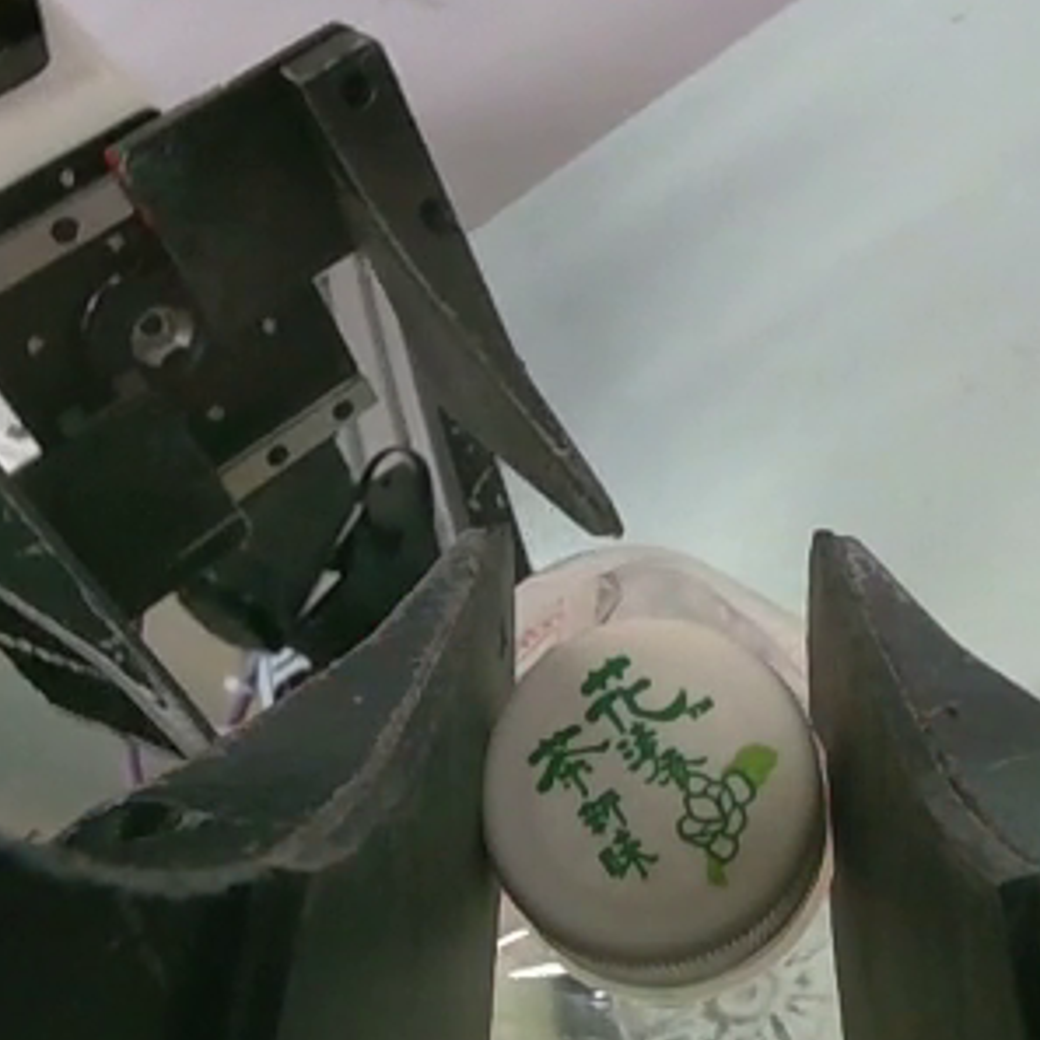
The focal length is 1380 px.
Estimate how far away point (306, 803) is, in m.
0.078
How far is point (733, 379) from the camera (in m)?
0.662
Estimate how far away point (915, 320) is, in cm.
62.4
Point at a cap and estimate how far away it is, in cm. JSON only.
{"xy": [653, 761], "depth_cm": 11.3}
